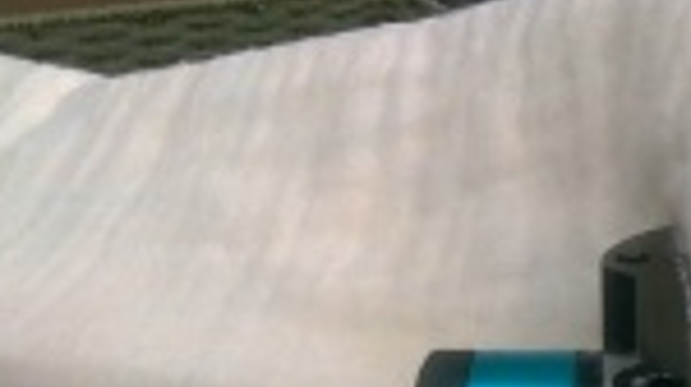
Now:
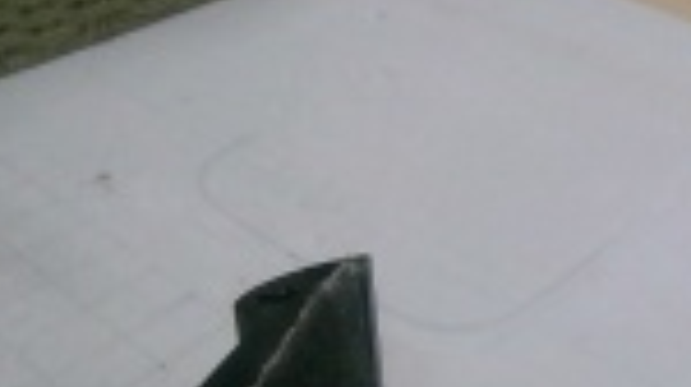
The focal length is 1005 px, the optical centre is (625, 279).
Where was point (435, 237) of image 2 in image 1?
out of view
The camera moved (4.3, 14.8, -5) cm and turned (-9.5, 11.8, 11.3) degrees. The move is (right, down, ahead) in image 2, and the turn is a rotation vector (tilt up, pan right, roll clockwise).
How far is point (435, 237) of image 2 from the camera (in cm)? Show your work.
Match in image 1: out of view, so can't triangulate
Depth by eye ≈ 33.6 cm
